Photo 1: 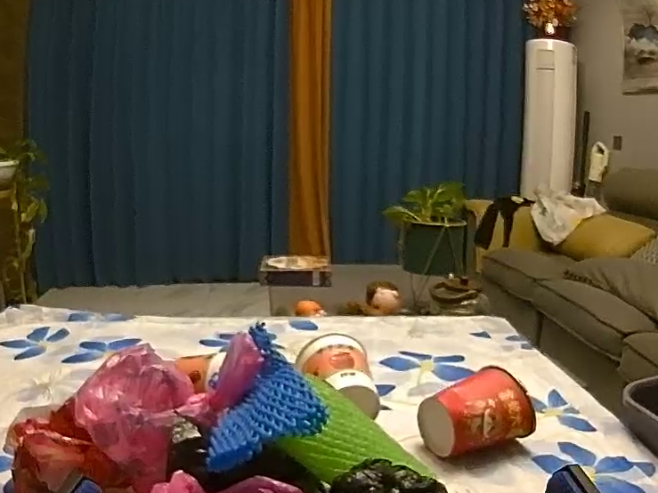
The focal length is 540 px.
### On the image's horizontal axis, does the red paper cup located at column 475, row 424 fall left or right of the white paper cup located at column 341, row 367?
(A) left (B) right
(B)

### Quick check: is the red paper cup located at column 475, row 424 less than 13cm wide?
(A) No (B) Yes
(B)

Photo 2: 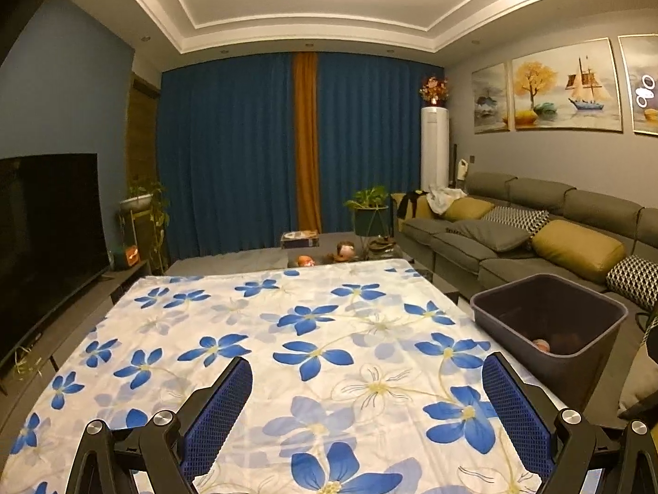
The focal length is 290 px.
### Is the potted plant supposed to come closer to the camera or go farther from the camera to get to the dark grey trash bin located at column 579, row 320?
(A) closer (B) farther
(A)

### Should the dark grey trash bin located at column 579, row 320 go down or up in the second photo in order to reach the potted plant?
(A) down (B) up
(B)

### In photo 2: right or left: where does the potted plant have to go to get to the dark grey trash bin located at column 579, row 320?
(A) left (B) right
(B)

